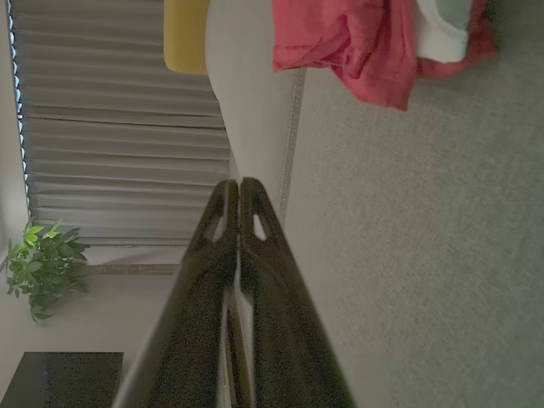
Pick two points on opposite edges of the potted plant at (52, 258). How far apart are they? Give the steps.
Physical size: about 72.7 cm
Opposite edges: (8, 290), (78, 241)
Apparent size = sqrt((78 - 8)^2 + (290 - 241)^2) = 85 px
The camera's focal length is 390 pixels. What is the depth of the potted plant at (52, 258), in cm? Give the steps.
Distance = focal length * physical size / apparent size = 390 * 72.7 / 85 = 333.6 cm
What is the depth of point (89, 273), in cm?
348.8
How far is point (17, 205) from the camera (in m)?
3.901
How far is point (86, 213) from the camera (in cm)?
404.1
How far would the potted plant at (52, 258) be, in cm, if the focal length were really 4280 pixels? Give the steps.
Distance = focal length * physical size / apparent size = 4280 * 72.7 / 85 = 3660.7 cm
